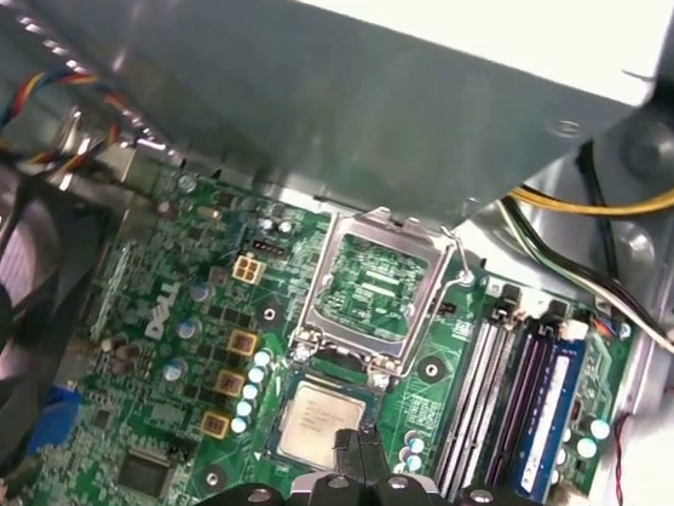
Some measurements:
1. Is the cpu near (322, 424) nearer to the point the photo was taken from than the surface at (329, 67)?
nope
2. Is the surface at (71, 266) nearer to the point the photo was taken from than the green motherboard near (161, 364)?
yep
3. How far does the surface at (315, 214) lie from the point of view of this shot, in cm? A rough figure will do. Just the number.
22
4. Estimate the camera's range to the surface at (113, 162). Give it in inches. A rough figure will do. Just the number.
8
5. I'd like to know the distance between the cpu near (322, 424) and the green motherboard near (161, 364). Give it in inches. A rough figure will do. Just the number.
3
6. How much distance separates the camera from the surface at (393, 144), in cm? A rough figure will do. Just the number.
13
